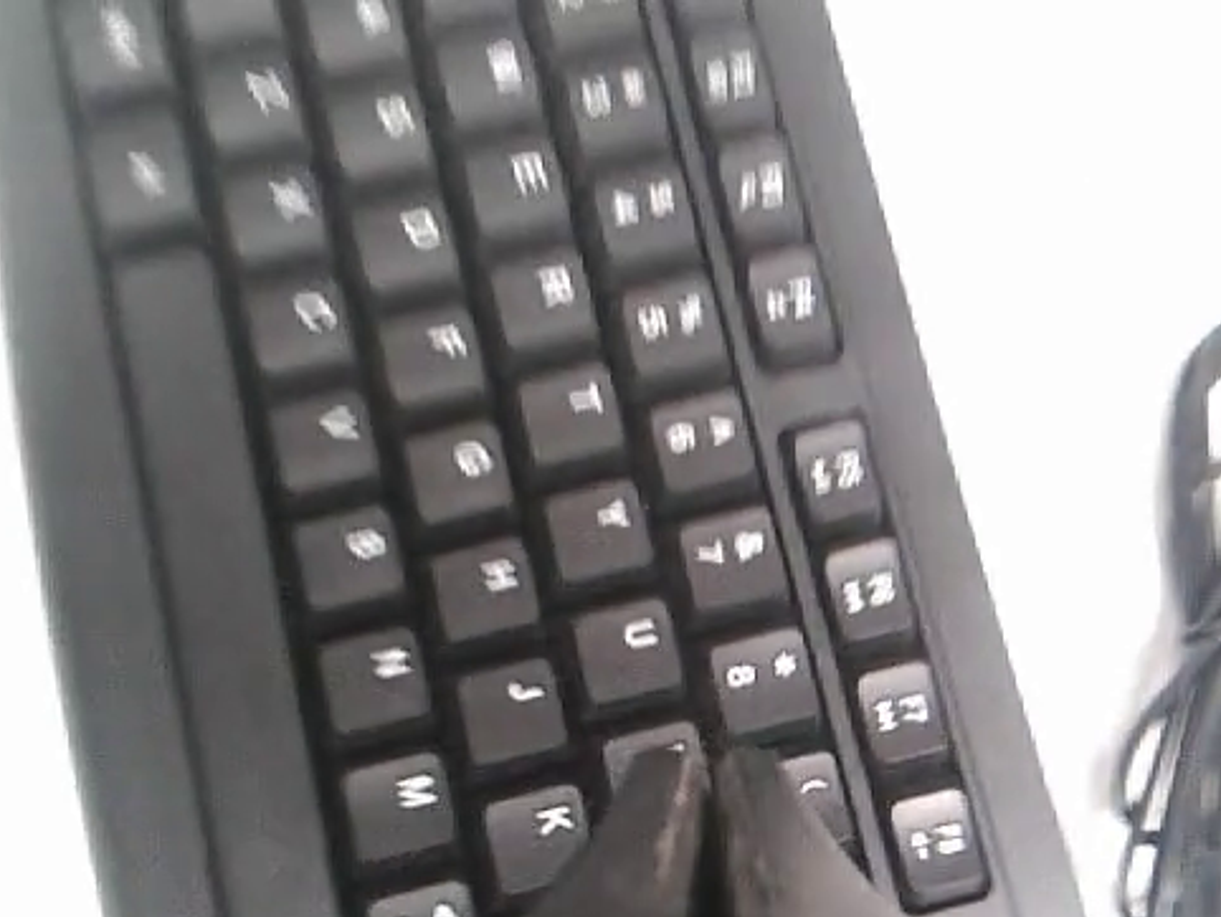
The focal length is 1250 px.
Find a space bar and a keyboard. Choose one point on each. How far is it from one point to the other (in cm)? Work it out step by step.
Space bar: at (269, 842), depth ≈ 18.3 cm
Keyboard: at (482, 424), depth ≈ 19.3 cm
Gap in the image plane ≈ 6.9 cm
Depth gap = 19.3 − 18.3 = 1.0 cm
Straight-line distance = √(gap in the image plane² + depth gap²) = √(6.9² + 1.0²) = 7.0 cm
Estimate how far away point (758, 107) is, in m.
0.20
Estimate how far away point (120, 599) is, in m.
0.19
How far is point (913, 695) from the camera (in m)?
0.19
